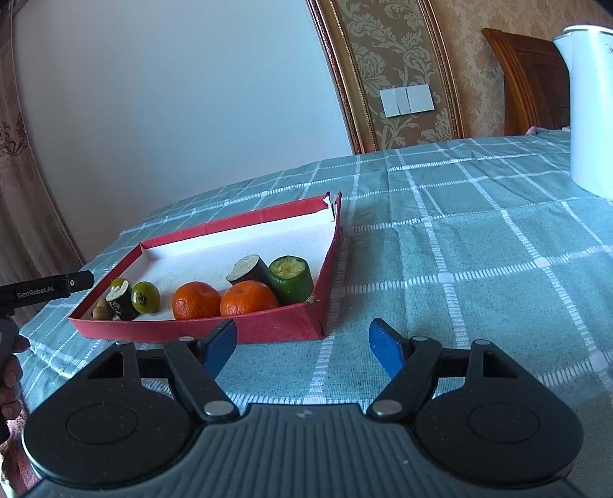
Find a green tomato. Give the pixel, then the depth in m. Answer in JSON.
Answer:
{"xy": [145, 296], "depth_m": 0.263}

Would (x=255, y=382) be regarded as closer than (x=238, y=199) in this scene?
Yes

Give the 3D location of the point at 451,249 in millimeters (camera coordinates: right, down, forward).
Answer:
(132, -6, 231)

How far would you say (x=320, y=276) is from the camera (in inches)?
7.78

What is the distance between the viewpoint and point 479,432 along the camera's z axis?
0.042m

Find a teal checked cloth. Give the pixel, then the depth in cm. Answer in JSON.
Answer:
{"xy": [478, 249], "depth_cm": 21.8}

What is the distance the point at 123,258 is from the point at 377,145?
0.751m

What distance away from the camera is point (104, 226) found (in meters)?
0.966

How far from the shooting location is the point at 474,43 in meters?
0.681

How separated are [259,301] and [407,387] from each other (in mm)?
150

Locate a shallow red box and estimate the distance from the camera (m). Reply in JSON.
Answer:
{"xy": [267, 329], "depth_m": 0.189}

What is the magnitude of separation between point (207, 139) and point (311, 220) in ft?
2.267

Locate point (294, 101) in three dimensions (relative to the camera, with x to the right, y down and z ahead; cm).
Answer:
(-2.7, -47.7, 79.8)

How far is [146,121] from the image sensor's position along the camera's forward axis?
80.6cm

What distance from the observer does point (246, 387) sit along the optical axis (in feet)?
0.556

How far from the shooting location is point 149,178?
0.898 meters

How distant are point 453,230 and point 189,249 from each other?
0.339 m

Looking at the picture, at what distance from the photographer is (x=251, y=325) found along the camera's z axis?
188 mm

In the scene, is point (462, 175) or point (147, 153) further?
point (147, 153)

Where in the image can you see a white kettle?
[590,107]

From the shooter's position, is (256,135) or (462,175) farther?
(256,135)
